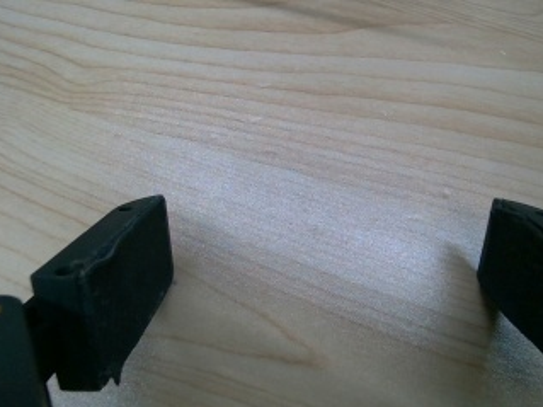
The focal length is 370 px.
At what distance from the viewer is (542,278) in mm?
66

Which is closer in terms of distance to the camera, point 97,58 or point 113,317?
point 113,317

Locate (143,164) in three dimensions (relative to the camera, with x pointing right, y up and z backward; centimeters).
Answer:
(-4.0, 1.2, -11.9)

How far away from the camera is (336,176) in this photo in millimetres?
114

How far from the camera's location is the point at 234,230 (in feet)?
0.354

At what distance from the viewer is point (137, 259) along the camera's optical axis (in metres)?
0.077

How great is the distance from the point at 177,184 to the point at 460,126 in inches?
3.69

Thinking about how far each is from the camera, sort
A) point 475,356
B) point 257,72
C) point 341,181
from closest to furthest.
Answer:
1. point 475,356
2. point 341,181
3. point 257,72

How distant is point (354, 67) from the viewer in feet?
0.437

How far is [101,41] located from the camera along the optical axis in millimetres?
145

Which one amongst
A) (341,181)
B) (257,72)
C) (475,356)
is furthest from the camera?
(257,72)

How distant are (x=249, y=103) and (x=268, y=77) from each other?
0.013 meters

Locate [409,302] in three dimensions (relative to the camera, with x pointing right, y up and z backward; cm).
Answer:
(3.6, -2.6, -9.6)

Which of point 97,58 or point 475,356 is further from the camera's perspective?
point 97,58

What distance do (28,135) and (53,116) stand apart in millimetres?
10

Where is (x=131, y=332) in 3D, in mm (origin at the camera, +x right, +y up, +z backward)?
(-27, -26, -75)

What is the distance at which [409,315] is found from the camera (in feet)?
0.309

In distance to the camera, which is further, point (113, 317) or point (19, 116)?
point (19, 116)

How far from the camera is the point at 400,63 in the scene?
133 mm

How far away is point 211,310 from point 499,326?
0.075 m

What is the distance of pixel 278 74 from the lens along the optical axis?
13.4 cm

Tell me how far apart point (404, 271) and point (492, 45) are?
99 millimetres

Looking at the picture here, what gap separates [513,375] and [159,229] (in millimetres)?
92
